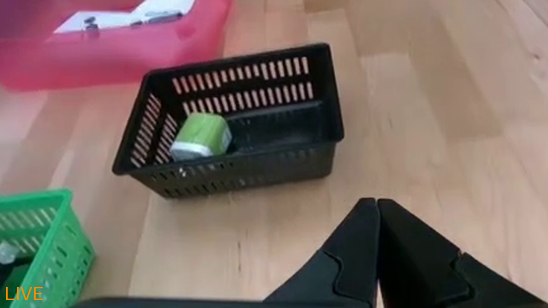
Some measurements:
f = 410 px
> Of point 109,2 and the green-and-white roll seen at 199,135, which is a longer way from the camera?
point 109,2
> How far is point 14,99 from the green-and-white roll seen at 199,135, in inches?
10.7
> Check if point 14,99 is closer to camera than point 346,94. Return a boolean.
False
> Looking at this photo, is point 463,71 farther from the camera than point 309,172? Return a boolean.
True
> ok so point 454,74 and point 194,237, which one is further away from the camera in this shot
point 454,74
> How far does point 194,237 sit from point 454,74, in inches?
10.2
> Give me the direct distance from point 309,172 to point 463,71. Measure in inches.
7.0
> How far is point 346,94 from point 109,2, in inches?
14.7
